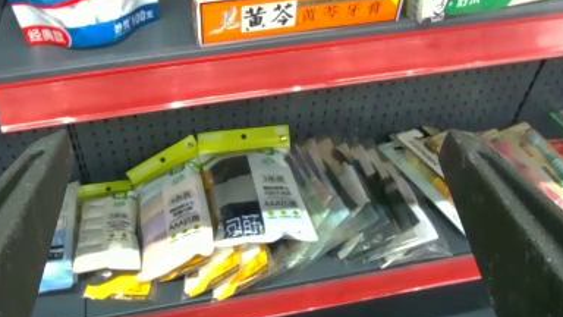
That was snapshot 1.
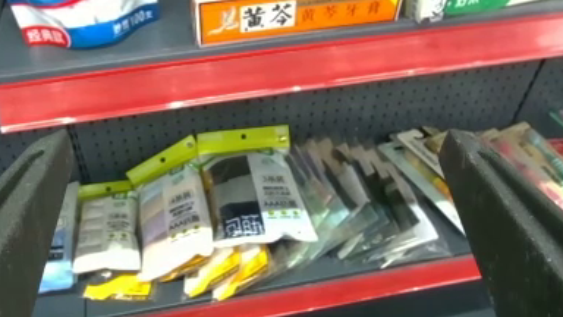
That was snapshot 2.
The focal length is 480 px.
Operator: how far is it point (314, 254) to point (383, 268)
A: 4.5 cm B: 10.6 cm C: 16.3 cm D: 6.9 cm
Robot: B
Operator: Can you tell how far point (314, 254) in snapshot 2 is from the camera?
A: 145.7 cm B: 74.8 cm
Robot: B
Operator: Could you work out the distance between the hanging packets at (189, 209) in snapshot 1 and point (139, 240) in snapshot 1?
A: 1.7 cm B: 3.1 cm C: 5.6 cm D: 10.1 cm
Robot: D
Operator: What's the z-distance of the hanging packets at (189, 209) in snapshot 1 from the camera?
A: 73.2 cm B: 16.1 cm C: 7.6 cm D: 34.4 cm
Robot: A
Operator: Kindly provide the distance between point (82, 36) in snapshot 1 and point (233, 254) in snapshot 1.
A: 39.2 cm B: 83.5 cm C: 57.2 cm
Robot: A
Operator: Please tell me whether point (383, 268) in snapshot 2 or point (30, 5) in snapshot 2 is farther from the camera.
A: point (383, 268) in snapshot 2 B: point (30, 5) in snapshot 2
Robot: A
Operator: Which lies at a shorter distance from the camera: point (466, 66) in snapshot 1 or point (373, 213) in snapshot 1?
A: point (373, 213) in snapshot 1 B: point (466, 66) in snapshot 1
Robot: B
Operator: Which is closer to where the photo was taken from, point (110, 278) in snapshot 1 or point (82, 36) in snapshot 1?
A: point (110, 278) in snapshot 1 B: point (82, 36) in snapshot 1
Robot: B
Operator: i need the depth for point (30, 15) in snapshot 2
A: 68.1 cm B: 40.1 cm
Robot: B
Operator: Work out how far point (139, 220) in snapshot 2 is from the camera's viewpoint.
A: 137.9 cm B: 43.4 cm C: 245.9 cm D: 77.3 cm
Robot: D
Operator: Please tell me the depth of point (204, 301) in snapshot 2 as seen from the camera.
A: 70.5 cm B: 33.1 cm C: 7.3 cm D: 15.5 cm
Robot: A
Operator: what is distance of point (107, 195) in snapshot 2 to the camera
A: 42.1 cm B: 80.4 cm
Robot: B
